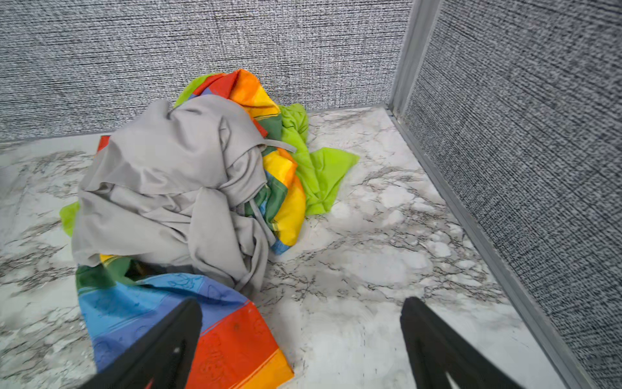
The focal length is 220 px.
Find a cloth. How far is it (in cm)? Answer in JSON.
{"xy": [178, 168], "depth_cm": 24.8}
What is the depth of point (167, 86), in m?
0.495
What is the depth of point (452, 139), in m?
0.416
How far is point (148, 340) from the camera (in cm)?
6.9
